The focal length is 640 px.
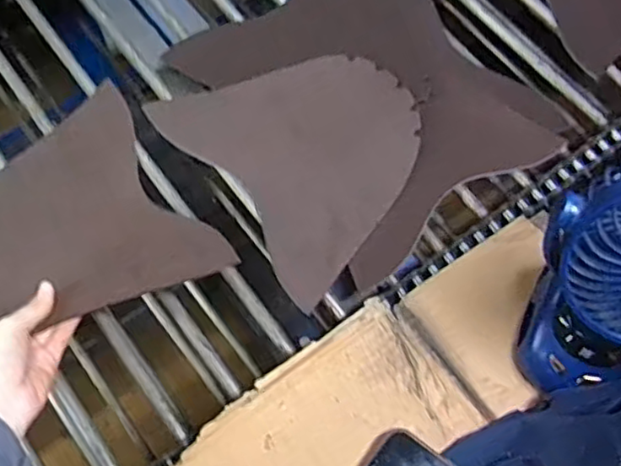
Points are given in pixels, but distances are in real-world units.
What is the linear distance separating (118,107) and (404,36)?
30.2 centimetres

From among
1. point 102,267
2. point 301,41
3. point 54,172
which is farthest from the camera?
point 301,41

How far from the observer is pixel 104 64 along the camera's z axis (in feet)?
2.410

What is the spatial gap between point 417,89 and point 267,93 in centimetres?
14.9

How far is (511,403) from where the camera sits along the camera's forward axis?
510 mm

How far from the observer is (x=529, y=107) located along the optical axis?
2.144 feet

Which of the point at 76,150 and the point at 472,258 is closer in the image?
the point at 472,258

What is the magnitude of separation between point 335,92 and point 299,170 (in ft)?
0.301

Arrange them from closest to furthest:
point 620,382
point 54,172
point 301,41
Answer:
point 620,382, point 54,172, point 301,41

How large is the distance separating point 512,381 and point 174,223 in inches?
12.49

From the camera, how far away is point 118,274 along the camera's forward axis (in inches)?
21.66

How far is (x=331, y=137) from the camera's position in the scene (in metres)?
0.633

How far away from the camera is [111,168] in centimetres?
61.8

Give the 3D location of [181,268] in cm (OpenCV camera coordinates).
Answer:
(-10.9, 3.0, 54.5)

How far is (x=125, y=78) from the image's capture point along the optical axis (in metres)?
0.728

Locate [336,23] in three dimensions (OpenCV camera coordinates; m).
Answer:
(0.027, -0.220, 0.692)

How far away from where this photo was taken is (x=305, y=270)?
0.579 metres

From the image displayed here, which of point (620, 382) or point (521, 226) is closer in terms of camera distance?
point (620, 382)

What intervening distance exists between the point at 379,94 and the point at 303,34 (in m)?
0.110

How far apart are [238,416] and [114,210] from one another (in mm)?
226

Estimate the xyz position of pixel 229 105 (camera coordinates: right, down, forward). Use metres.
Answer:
(-0.079, -0.124, 0.639)

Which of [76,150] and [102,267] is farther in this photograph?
[76,150]

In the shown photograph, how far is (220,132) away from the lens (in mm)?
629
